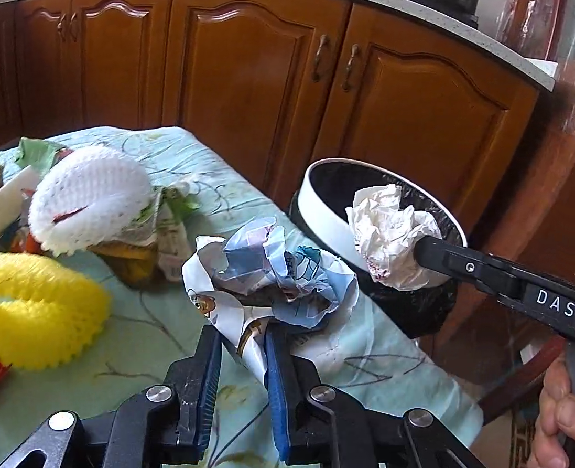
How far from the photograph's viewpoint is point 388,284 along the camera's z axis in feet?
0.661

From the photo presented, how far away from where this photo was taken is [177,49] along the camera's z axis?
727mm

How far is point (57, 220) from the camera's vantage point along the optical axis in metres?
0.154

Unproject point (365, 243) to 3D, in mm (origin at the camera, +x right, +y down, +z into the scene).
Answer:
(47, 5, 192)

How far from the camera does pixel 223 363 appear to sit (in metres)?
0.182

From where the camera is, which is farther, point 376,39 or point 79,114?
point 79,114

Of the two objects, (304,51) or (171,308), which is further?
(304,51)

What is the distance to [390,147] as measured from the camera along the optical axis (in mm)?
704

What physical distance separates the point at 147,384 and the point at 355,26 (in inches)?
28.13

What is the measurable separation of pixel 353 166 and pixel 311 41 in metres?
0.396

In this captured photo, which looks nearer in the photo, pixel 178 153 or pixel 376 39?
pixel 178 153

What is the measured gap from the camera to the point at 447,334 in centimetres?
77.7

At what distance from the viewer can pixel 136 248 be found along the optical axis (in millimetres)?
197

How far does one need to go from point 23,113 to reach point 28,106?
2.93 inches

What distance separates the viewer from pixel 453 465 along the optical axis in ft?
0.162

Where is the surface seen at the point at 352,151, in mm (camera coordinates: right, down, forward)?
(157, -194, 743)

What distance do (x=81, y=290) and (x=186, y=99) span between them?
78.6cm
